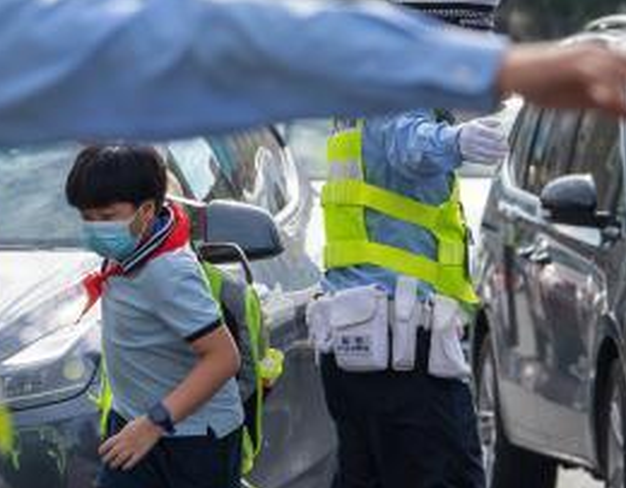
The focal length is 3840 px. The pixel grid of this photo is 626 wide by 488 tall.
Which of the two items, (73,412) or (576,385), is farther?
(576,385)

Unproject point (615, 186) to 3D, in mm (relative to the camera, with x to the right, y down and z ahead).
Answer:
(1030, -197, 13143)

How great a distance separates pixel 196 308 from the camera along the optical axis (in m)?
8.59

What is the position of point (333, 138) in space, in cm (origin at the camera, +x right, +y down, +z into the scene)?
(5, -24, 877)

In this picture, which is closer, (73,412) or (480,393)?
(73,412)

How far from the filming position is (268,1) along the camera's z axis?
12.6 feet

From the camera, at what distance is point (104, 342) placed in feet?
28.8

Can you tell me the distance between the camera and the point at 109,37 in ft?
12.4

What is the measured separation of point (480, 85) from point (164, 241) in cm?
489

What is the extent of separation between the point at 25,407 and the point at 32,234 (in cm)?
95

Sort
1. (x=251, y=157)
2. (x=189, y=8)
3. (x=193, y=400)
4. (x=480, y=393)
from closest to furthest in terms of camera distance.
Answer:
(x=189, y=8), (x=193, y=400), (x=251, y=157), (x=480, y=393)

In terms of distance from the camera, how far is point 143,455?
28.3 feet

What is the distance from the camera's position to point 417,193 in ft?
28.6

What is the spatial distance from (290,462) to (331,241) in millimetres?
1363

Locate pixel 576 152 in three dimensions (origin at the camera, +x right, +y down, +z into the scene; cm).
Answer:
(94, -33, 1378)

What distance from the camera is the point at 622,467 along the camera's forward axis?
42.0 feet

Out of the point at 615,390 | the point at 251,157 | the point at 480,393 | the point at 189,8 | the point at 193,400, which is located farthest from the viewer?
the point at 480,393

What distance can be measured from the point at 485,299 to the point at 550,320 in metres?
1.26

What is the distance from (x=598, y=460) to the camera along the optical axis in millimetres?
13309

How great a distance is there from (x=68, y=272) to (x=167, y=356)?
87 cm

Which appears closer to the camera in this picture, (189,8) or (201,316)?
(189,8)

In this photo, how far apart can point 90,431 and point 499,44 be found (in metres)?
5.24

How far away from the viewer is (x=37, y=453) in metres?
8.97
